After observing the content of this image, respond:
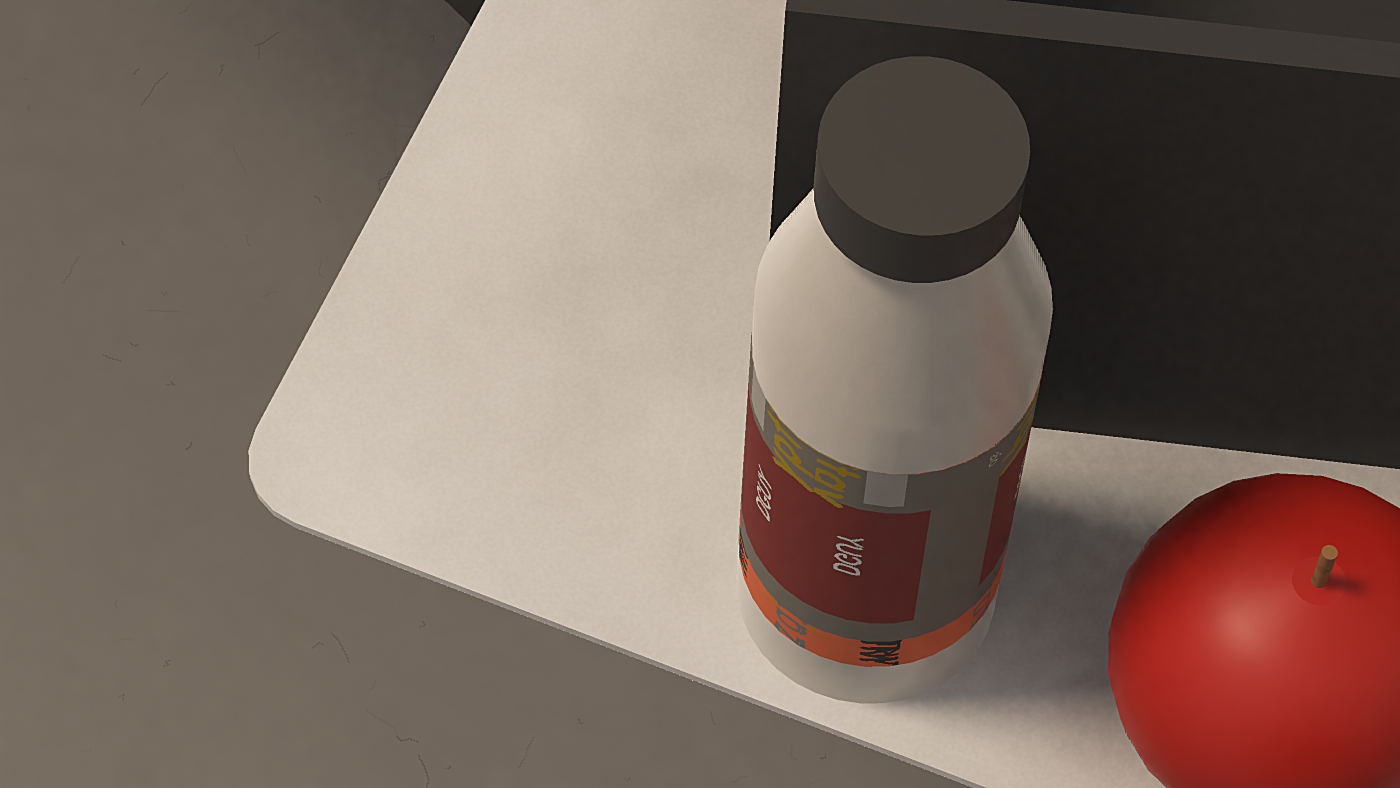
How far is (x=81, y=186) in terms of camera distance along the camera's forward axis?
149.3 cm

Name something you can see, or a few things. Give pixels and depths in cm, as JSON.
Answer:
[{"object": "bottle", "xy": [892, 387], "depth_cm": 55.8}]

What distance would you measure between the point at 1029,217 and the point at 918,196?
0.086 metres

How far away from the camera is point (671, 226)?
2.278 ft

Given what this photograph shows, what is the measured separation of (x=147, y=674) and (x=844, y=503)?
2.755 ft

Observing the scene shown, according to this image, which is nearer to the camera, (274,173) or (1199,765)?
(1199,765)

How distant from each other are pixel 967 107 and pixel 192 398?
93.8cm

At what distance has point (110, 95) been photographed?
1514 millimetres

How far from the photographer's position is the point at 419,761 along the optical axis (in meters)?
1.377

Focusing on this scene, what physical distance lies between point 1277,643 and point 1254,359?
0.067 m

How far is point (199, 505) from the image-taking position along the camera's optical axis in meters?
1.426

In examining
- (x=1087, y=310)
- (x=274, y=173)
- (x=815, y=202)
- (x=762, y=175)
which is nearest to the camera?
(x=815, y=202)

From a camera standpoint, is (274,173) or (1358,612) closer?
(1358,612)

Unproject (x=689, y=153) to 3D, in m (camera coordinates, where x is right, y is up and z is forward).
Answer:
(-0.002, 0.044, 0.702)

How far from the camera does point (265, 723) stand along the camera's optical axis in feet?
4.538

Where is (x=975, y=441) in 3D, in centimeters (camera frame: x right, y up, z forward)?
(4.1, -0.7, 57.2)

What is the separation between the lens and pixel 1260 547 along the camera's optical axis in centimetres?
60.4

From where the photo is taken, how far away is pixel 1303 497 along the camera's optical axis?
612 millimetres
